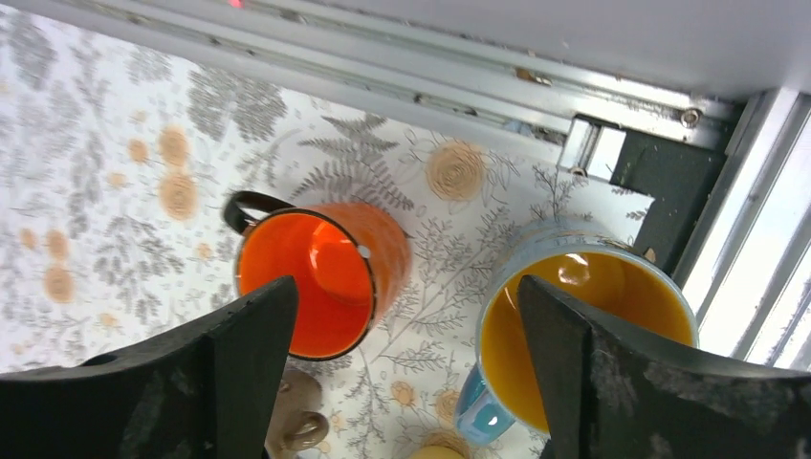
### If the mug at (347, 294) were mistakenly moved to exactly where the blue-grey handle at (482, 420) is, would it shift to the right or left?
right

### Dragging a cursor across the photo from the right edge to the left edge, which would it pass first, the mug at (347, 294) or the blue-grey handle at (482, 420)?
the blue-grey handle

